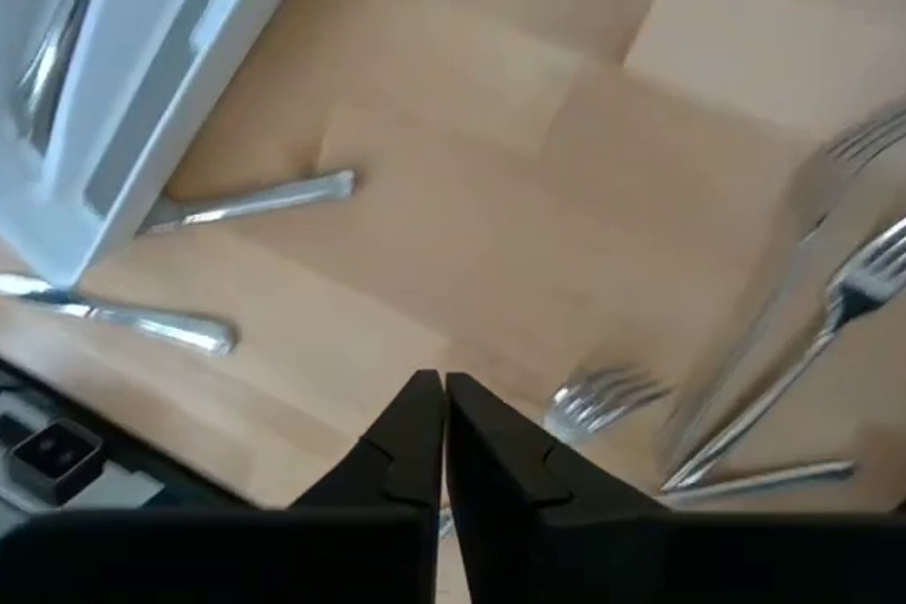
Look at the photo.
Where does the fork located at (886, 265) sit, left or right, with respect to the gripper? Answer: Pretty sure it's right.
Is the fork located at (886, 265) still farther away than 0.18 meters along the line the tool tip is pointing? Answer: No.
